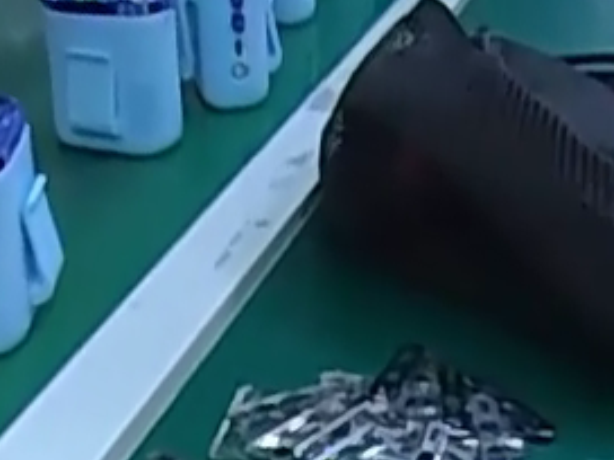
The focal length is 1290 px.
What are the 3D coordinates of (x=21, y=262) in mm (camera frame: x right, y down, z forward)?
(-109, 13, 491)

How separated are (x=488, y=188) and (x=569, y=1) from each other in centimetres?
49.8

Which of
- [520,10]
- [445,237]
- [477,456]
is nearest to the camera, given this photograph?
[477,456]

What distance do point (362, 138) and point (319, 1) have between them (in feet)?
1.371

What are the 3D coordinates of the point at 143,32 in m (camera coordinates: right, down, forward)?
(-0.082, -0.099, 0.644)

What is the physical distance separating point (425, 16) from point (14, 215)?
21.7 cm

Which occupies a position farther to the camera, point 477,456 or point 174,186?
point 174,186

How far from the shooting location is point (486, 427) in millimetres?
445

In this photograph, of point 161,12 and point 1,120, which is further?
point 161,12

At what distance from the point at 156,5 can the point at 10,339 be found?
0.703 ft

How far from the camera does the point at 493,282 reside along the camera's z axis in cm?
49.7

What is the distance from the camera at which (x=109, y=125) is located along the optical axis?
656 mm

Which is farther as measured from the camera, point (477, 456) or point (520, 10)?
point (520, 10)

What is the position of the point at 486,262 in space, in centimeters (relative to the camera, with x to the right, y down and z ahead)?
(6.7, 1.2, 49.0)

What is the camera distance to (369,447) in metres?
0.436

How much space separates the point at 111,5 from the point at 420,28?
16.1cm

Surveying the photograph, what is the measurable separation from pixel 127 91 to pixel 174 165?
0.164ft

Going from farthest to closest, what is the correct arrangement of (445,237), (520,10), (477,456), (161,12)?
(520,10) → (161,12) → (445,237) → (477,456)

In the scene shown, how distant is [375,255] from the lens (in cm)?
54.1

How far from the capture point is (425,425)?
0.446 meters

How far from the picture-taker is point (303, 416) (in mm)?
451

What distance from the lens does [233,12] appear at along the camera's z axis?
0.702m

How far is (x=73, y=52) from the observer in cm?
65.4
